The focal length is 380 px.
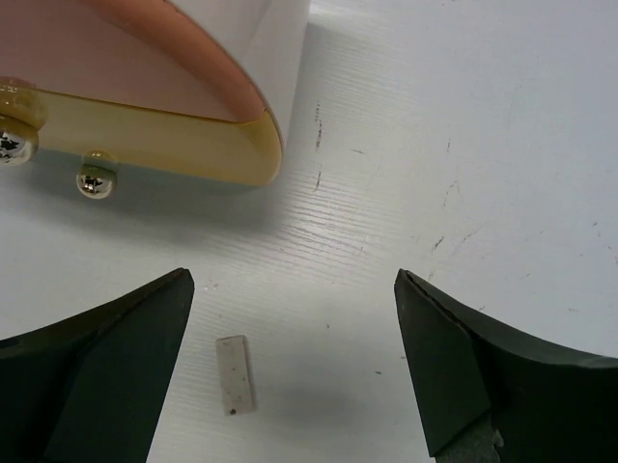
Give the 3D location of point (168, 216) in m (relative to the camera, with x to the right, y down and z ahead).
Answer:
(-0.109, -0.016, 0.291)

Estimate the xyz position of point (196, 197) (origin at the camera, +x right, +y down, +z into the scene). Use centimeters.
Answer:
(-8.8, -3.1, 29.3)

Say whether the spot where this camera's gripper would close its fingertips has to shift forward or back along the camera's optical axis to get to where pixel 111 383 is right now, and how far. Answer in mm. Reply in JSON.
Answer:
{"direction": "back", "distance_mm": 59}

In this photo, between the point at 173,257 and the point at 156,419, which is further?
the point at 173,257

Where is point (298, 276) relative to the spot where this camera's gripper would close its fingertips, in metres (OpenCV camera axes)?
(-0.002, 0.013, 0.141)

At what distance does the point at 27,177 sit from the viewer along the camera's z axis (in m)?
0.29

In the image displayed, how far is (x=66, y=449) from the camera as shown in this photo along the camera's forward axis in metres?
0.08

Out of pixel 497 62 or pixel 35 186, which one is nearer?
pixel 35 186

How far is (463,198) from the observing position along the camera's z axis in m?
0.30

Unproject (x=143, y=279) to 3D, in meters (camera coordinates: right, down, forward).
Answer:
(-0.126, 0.032, 0.286)

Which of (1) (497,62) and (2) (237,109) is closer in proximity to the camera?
(2) (237,109)

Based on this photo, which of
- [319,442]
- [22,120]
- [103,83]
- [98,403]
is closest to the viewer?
[98,403]

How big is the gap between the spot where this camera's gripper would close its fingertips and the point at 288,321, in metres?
0.15

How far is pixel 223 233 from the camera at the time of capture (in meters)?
0.29

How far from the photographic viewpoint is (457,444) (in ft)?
0.30

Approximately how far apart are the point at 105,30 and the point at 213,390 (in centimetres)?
25.4

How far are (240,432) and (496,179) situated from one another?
0.916 ft

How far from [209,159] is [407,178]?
17.0cm

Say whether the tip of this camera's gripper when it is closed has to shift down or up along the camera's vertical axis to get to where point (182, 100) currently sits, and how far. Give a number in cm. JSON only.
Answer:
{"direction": "up", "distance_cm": 5.9}

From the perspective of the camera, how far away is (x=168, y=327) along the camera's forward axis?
0.414 ft

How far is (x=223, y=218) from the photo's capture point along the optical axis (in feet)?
0.96

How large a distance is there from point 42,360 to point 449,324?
8.8cm

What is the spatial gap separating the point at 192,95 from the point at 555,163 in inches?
12.10

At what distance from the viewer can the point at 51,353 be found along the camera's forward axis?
0.07 metres

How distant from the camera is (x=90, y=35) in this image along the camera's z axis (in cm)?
8.9

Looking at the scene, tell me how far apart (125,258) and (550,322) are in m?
0.33

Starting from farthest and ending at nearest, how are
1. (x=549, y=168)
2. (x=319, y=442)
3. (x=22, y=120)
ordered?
(x=549, y=168), (x=319, y=442), (x=22, y=120)
